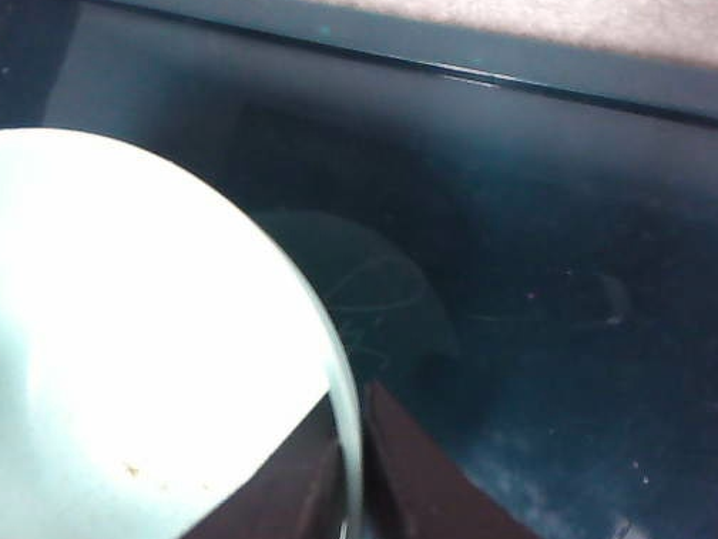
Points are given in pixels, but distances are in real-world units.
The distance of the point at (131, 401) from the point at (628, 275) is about 12.2 cm.
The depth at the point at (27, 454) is 15.8 cm.
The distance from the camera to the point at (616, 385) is 14.1 cm.
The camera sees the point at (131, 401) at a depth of 16.2 cm.
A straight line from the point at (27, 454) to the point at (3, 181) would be 7.2 cm long.
